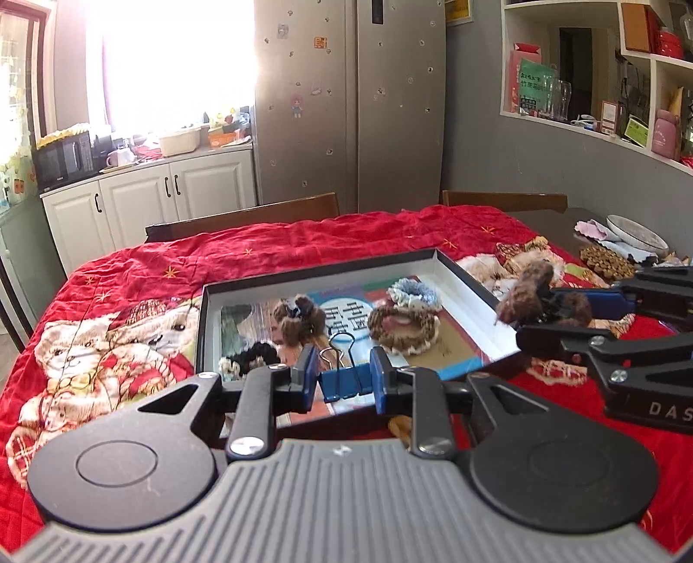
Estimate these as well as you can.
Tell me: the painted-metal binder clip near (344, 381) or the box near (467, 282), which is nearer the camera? the painted-metal binder clip
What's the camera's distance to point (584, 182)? about 86.0 centimeters
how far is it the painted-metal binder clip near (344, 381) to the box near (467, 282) about 30.9 centimeters
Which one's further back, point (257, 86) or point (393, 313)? point (257, 86)
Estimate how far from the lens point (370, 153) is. about 142.5 centimeters
